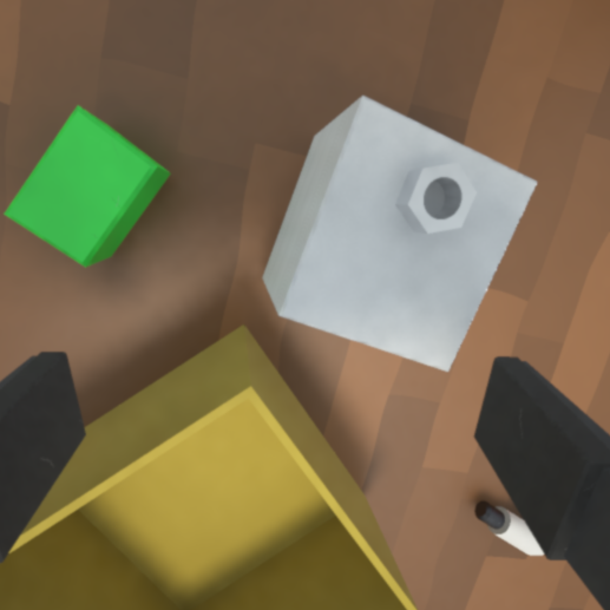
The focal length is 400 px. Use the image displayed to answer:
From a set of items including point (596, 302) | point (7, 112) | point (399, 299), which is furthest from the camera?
point (596, 302)

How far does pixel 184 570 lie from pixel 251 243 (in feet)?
0.527

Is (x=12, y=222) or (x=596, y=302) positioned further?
(x=596, y=302)

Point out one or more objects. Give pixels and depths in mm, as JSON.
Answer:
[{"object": "block", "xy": [87, 190], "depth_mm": 121}, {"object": "bin", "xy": [199, 522], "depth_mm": 188}, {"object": "plug", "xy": [507, 527], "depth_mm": 209}, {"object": "box", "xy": [375, 251], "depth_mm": 110}]

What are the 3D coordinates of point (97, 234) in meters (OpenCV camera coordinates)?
(-0.065, -0.022, 0.125)

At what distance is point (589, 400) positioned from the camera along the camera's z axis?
0.709 feet

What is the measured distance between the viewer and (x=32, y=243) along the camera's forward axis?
0.493ft

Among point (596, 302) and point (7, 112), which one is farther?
point (596, 302)

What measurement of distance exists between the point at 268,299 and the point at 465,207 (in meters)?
0.092

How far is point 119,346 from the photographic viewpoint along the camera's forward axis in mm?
165

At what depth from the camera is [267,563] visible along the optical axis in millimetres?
199

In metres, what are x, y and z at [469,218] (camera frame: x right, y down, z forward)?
(0.046, -0.024, 0.113)

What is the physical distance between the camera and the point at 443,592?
9.09 inches

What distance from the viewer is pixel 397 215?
0.109 meters

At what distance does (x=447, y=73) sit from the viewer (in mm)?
163

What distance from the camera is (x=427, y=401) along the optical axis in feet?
0.651

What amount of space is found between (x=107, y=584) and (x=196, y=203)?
0.163 meters

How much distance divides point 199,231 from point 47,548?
0.443 ft
